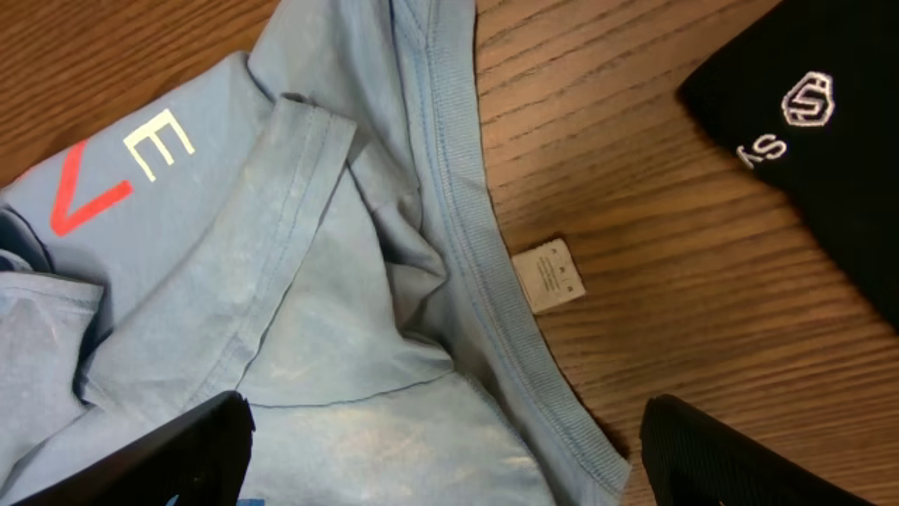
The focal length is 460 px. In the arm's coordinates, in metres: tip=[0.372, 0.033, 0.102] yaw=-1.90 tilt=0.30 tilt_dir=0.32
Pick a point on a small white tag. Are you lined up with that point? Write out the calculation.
Small white tag: at (544, 264)
Where the gripper would land: (493, 283)
Offset right in the image ≈ 0.021 m
Offset up in the image ≈ 0.009 m
Image right, in the arm's axes = (cos(yaw), sin(yaw)) = (cos(-1.90), sin(-1.90)) = (-0.323, -0.946)
Image up, in the arm's axes = (-sin(yaw), cos(yaw)) = (0.946, -0.323)
Move = offset right × image right + offset up × image up = 0.021 × (-0.323, -0.946) + 0.009 × (0.946, -0.323) = (0.002, -0.023) m
New position = tip + move = (0.372, 0.033) + (0.002, -0.023) = (0.374, 0.010) m
Distance to move = √(0.002² + (-0.023)²) = 0.023 m
Lined up (within 0.02 m)? 0.023 ≥ 0.02, so no
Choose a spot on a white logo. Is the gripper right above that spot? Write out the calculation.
White logo: at (806, 104)
Where the gripper would land: (493, 283)
Offset right in the image ≈ 0.104 m
Offset up in the image ≈ 0.072 m
Image right, in the arm's axes = (cos(yaw), sin(yaw)) = (cos(-1.90), sin(-1.90)) = (-0.323, -0.946)
Image up, in the arm's axes = (-sin(yaw), cos(yaw)) = (0.946, -0.323)
Move = offset right × image right + offset up × image up = 0.104 × (-0.323, -0.946) + 0.072 × (0.946, -0.323) = (0.035, -0.122) m
New position = tip + move = (0.372, 0.033) + (0.035, -0.122) = (0.407, -0.089) m
Distance to move = √(0.035² + (-0.122)²) = 0.127 m
Lined up (within 0.02 m)? 0.127 ≥ 0.02, so no
